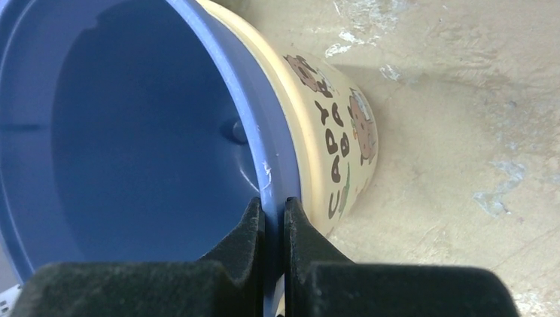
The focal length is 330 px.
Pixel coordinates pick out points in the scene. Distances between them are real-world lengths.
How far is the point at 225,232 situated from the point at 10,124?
17.8 centimetres

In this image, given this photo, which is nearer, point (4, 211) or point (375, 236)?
point (4, 211)

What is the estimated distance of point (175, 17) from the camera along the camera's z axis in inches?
8.27

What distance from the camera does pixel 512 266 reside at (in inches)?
12.72

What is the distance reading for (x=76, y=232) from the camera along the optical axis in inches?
10.24

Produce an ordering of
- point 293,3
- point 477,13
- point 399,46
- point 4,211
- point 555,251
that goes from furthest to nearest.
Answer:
point 293,3, point 399,46, point 477,13, point 555,251, point 4,211

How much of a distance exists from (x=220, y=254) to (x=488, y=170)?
1.113 feet

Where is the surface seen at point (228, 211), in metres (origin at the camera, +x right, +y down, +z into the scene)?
(-0.046, 0.047, 0.292)

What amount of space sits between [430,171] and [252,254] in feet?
1.07

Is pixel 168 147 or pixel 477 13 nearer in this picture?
pixel 168 147

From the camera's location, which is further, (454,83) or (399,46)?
(399,46)

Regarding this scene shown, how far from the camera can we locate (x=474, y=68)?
33.6 cm

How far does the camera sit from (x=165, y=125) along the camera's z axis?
0.28 metres

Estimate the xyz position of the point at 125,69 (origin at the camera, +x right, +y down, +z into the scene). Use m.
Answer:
(-0.116, -0.067, 0.246)

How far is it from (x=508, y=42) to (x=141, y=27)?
333 millimetres

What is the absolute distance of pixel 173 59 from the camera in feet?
0.81

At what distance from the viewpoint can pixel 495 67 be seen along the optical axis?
1.074 feet

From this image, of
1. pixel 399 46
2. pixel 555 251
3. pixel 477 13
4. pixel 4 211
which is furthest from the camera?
pixel 399 46

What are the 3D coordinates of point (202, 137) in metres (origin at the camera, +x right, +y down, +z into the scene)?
(-0.070, -0.019, 0.293)

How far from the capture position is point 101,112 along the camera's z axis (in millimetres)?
258

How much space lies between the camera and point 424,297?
0.106ft

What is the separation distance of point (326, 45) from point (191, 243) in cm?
29.0

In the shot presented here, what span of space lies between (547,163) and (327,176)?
27.4 cm
